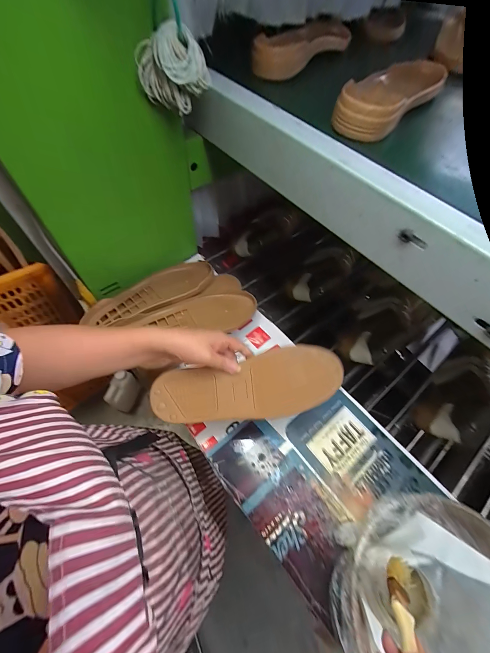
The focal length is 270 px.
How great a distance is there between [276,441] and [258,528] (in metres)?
0.128

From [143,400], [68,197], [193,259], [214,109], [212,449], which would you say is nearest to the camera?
[214,109]

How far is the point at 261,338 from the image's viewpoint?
1.874ft

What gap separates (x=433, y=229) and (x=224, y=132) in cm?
36.1

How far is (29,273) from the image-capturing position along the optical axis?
2.322 feet

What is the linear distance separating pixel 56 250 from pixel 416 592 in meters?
0.754

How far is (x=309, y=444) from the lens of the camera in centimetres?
47.8

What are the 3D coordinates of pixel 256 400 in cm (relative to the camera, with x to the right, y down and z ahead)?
(1.8, 11.3, 41.4)

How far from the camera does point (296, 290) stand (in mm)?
652

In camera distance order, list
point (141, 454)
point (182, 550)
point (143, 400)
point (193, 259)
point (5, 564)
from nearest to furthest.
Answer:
point (5, 564)
point (182, 550)
point (141, 454)
point (193, 259)
point (143, 400)

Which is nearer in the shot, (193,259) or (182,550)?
(182,550)

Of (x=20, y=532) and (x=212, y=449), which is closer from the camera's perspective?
(x=20, y=532)

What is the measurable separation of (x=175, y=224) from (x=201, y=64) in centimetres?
33.0

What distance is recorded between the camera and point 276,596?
3.286 feet

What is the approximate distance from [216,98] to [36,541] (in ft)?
1.684

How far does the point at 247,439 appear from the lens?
47.6 centimetres

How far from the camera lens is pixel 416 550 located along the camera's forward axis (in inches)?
15.63

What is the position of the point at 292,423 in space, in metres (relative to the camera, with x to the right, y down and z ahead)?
(0.085, 0.176, 0.493)

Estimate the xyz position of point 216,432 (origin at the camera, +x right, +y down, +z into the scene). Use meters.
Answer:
(-0.050, 0.187, 0.480)

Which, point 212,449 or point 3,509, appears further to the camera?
point 212,449

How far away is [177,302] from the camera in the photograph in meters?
0.566

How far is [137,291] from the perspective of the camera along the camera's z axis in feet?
1.993

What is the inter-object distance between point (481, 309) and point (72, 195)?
674 millimetres
